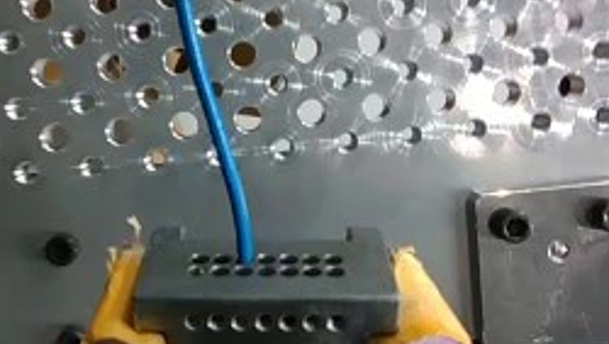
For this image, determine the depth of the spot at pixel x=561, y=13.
23.1 cm

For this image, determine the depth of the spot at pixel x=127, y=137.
22.4 cm

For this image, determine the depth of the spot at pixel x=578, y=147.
23.6 cm

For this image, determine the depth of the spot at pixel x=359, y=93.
22.8 cm

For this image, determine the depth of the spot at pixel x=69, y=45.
22.0 cm

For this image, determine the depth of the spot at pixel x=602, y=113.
23.6 cm

